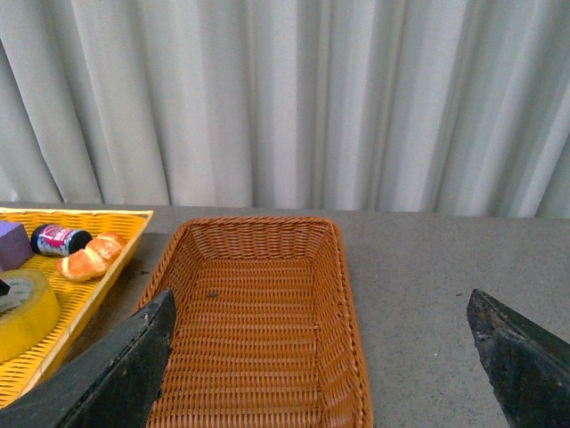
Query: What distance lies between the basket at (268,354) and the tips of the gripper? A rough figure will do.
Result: 0.33 metres.
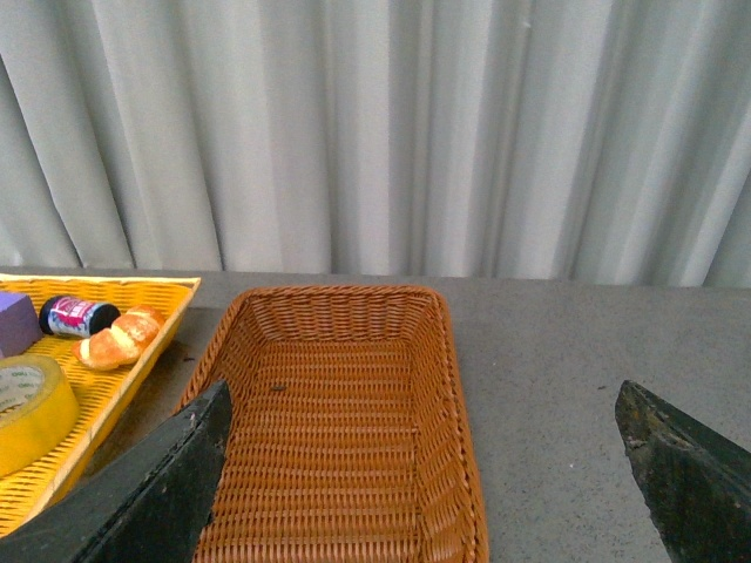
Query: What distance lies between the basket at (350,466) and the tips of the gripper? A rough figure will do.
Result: 0.33 metres.
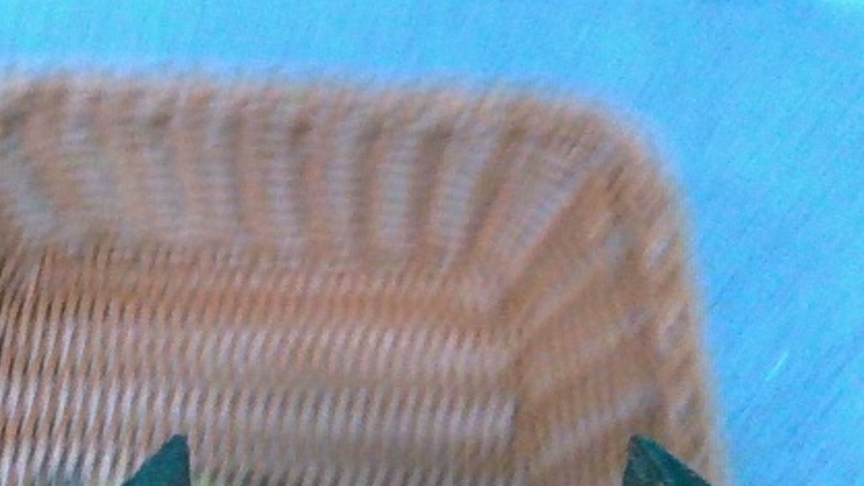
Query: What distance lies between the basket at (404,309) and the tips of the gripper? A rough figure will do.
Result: 0.18 metres.
